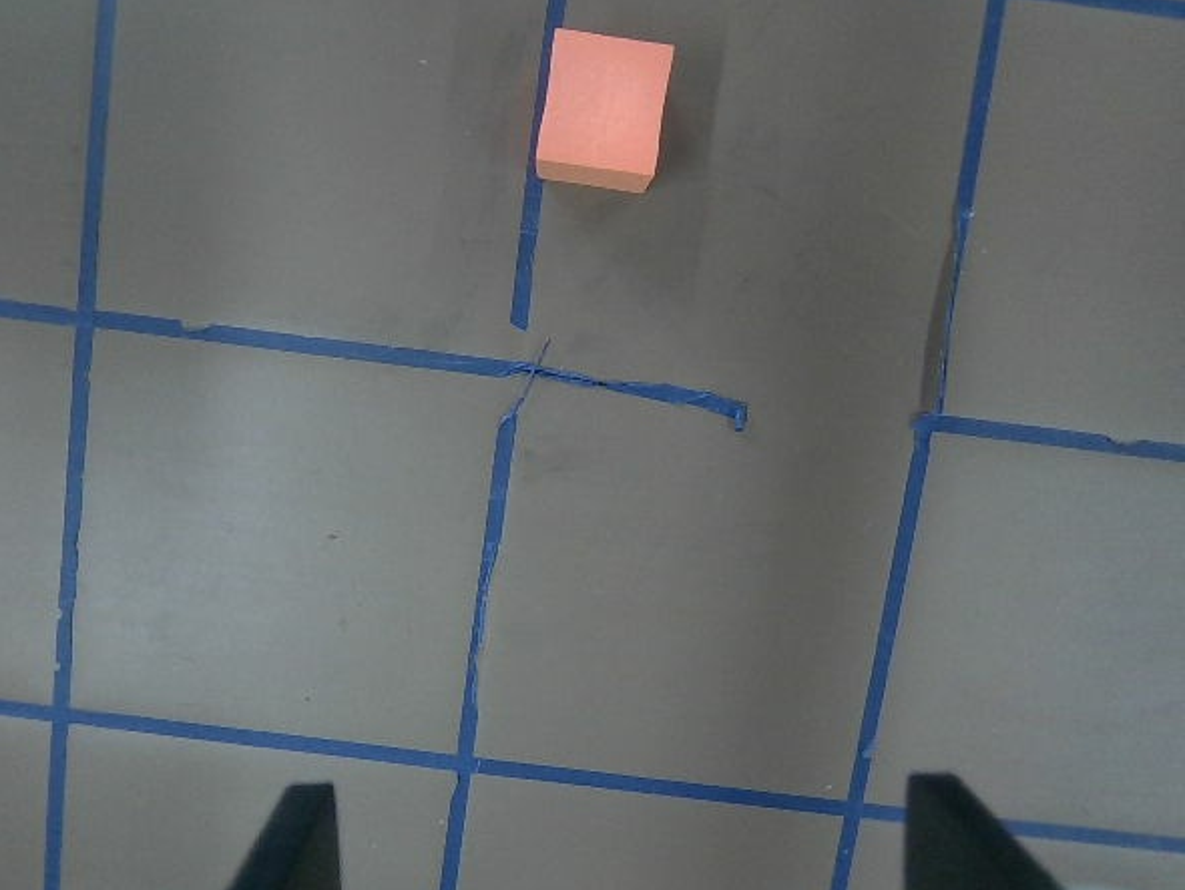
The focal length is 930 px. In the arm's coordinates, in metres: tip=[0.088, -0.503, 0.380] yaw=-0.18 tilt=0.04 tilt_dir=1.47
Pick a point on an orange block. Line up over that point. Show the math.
Orange block: pixel (607, 85)
Going straight down, the gripper lands at: (571, 513)
Error right in the image ~ 0.020 m
Error up in the image ~ 0.218 m
Image right, in the arm's axes = (cos(yaw), sin(yaw)) = (cos(-0.18), sin(-0.18)) = (0.984, -0.179)
Image up, in the arm's axes = (-sin(yaw), cos(yaw)) = (0.179, 0.984)
Move = error right * image right + error up * image up = 0.020 * (0.984, -0.179) + 0.218 * (0.179, 0.984) = (0.059, 0.211) m
New position = tip + move = (0.088, -0.503) + (0.059, 0.211) = (0.147, -0.292) m
Distance to move = sqrt(0.059**2 + 0.211**2) = 0.219 m
Lined up before moving (within 0.02 m)? 0.219 >= 0.02, so no
